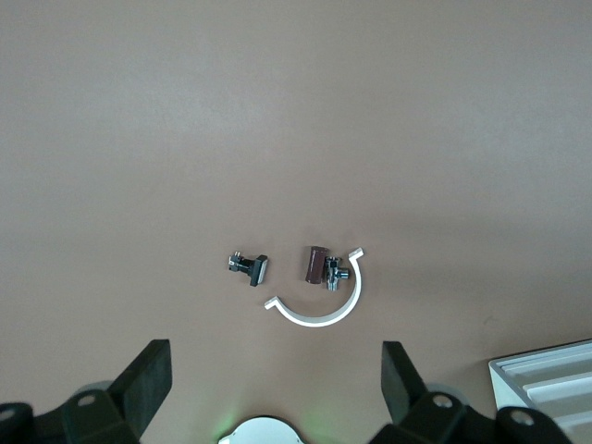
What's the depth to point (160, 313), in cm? approx. 66.7 cm
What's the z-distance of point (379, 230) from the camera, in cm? approx. 62.6 cm
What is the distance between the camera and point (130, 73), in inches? approx. 23.2 in
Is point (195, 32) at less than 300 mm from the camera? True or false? false
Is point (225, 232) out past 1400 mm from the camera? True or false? false
